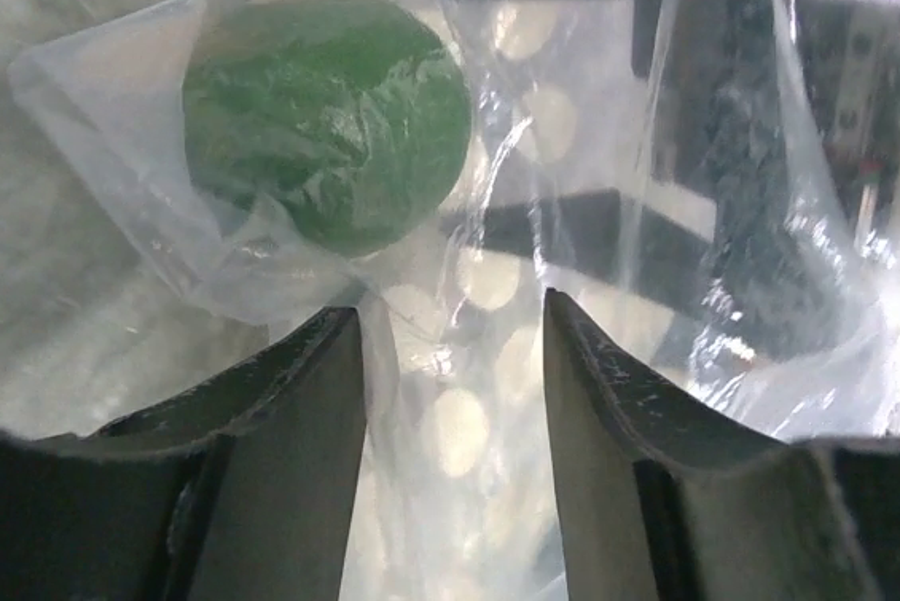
Teleop check — nudging the hand 8.8 centimeters forward, would it still be short of the green ball located at (x=324, y=91)? Return a boolean.
False
How far is the green ball located at (x=324, y=91) laterally from where the fingertips are in cm?
Estimate: 3.5 centimeters left.
